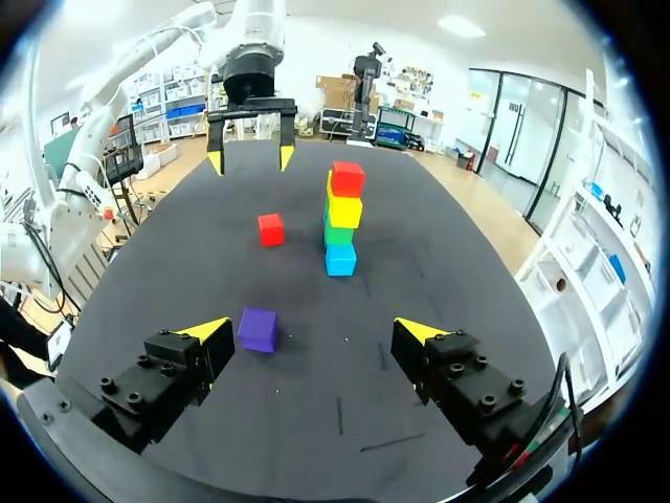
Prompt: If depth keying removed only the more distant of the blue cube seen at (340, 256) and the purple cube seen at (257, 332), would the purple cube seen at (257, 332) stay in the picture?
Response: yes

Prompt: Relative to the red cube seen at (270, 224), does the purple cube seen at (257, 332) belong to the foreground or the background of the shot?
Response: the foreground

